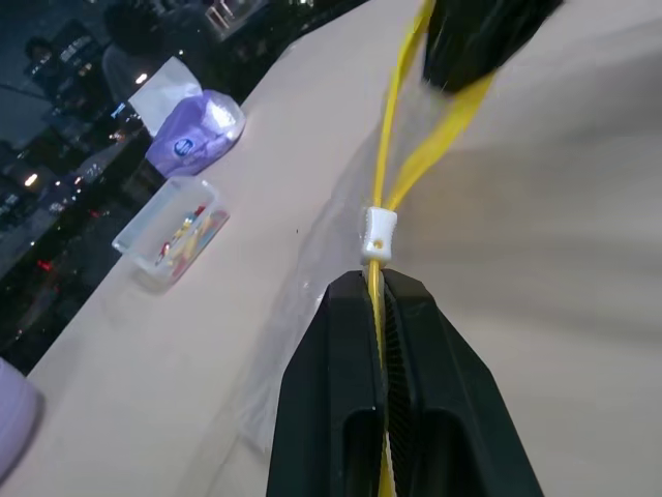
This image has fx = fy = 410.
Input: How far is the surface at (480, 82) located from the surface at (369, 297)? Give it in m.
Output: Estimated: 0.080 m.
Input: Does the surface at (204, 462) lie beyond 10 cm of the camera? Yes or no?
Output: yes
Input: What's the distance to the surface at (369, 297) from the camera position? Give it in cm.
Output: Approximately 8.4 cm.
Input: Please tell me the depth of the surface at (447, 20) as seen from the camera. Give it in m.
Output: That's 0.111 m.
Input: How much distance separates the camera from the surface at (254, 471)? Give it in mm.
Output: 187 mm or so.
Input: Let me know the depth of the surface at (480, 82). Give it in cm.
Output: Looks like 12.2 cm.
